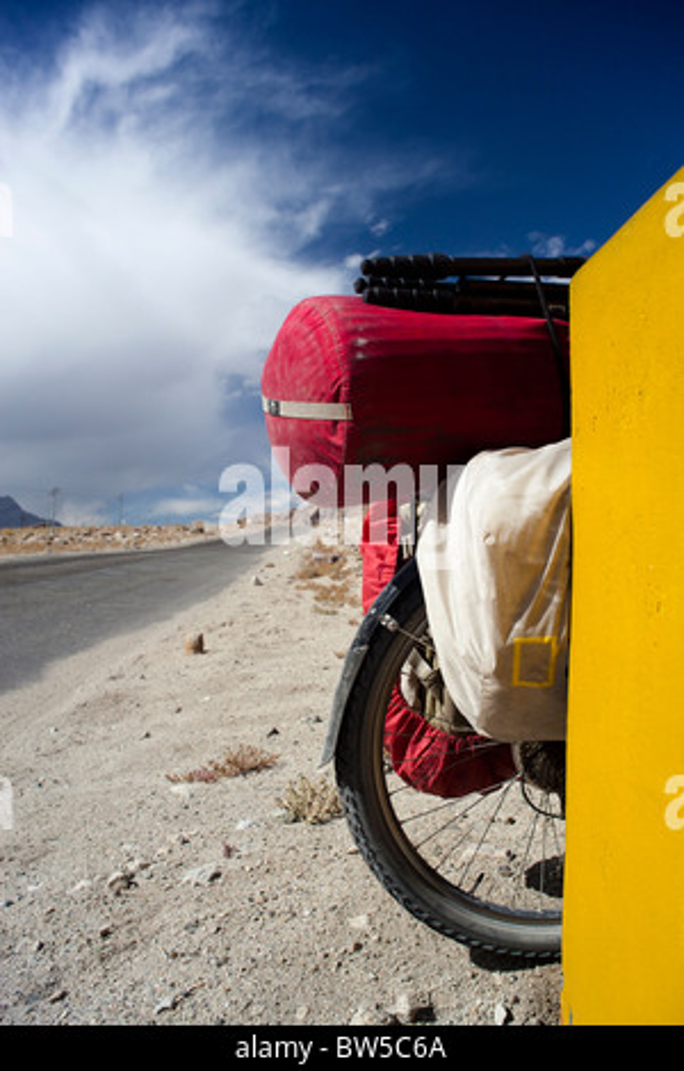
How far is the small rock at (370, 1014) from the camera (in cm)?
168.7
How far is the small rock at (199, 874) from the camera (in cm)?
240.6
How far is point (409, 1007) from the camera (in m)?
1.700
